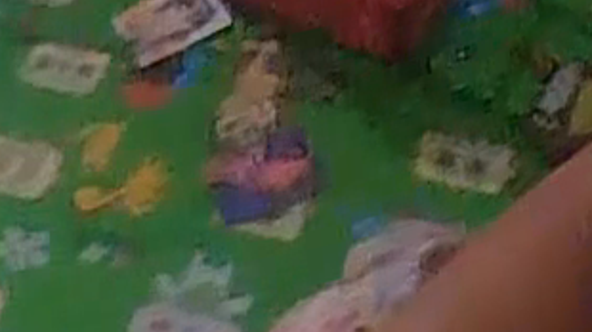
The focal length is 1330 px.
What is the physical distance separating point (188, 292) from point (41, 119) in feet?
0.62

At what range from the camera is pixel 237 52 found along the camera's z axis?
41.36 inches

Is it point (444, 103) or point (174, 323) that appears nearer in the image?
point (174, 323)

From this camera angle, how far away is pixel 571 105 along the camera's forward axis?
100.7 cm

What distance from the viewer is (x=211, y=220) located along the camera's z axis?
98.1cm

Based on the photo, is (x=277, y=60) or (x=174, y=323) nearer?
(x=174, y=323)

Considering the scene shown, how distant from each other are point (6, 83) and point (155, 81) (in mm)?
116

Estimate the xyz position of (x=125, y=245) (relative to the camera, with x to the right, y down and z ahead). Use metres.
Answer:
(-0.124, 0.057, 0.969)

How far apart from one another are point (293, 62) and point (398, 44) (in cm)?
9.1

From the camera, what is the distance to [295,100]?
3.388ft

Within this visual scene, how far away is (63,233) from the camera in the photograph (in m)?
0.97

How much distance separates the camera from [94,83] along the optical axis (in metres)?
1.05

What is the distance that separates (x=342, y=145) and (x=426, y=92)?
0.08 meters

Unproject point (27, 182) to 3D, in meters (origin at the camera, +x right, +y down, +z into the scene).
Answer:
(-0.202, 0.012, 1.001)

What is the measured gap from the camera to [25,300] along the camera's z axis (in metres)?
0.94

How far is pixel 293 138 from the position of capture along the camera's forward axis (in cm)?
101.6

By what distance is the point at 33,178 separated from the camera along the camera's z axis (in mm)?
1002

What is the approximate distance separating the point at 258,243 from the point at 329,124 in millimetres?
123

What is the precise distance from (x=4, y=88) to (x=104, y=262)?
175 mm

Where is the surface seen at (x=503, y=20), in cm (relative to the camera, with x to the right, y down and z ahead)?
(16.9, -11.9, 108.2)
